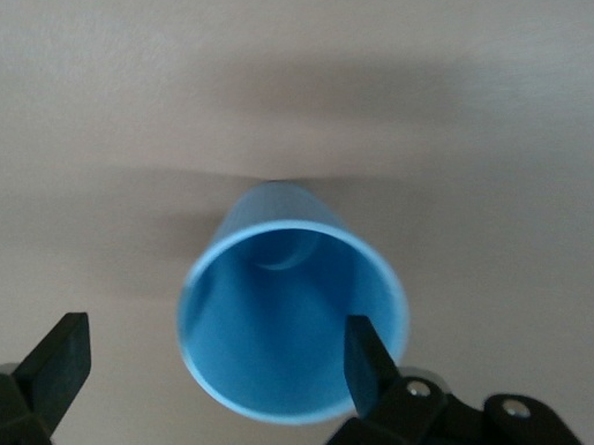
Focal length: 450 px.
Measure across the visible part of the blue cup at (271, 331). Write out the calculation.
True span ≈ 7.7 cm
Opposite edges: (213, 396), (356, 237)
Span in the image = sqrt((356 - 213)^2 + (396 - 237)^2) = 214 px
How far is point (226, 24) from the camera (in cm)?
23.1
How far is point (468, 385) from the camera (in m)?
0.278
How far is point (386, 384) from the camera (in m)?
0.113
